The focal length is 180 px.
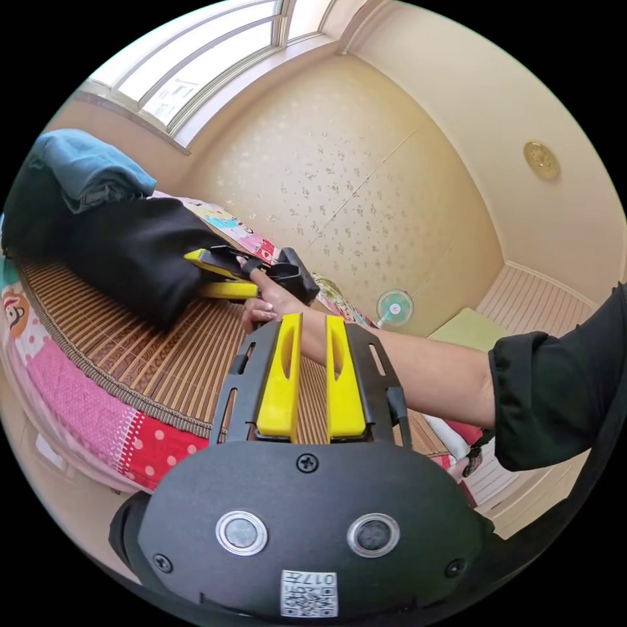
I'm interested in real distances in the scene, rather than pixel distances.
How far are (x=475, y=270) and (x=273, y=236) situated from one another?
8.670ft

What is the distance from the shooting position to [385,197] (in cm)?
145.3

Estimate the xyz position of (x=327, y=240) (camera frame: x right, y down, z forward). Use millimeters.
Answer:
(98, -723, 1584)

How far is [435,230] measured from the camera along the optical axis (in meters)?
1.651

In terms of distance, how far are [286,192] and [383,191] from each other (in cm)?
90.3

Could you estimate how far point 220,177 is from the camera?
116.2 cm

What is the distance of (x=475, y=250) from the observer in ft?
5.968

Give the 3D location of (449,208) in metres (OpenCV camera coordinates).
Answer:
(1.506, -1.267, 1.541)

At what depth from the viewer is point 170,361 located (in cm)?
21.5

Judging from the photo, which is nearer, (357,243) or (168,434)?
(168,434)

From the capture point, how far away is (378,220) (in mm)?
1555

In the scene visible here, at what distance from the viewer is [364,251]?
5.519ft

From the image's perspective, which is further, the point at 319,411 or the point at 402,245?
the point at 402,245

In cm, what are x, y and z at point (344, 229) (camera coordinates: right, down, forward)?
(25.4, -83.0, 156.0)

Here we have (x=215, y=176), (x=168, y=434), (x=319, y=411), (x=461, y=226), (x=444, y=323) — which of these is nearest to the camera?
(x=168, y=434)

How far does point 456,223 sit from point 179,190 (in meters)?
2.919

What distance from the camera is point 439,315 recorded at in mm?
2210

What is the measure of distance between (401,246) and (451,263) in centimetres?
82.3

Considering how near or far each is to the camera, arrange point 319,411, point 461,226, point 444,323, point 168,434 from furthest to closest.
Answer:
point 444,323, point 461,226, point 319,411, point 168,434

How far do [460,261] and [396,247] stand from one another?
1031 mm

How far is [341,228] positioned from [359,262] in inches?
14.75

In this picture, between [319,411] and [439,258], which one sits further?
[439,258]

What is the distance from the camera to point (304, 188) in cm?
133.9
